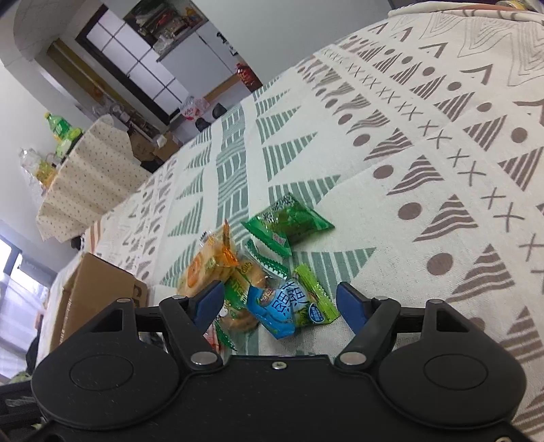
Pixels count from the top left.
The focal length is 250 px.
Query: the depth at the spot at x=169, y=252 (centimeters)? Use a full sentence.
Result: From the lens, the spot at x=169, y=252 is about 31.7 centimeters away.
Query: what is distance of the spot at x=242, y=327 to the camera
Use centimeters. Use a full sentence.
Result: The camera is separated from the spot at x=242, y=327 by 17.2 centimeters.
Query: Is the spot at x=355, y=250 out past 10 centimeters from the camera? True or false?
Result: true
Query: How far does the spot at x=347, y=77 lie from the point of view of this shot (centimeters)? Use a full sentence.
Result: The estimated depth of the spot at x=347, y=77 from the camera is 29.5 centimeters.
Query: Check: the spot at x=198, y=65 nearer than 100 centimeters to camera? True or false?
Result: false
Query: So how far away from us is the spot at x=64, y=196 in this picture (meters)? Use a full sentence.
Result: Along the camera's viewing axis, the spot at x=64, y=196 is 0.659 meters out.
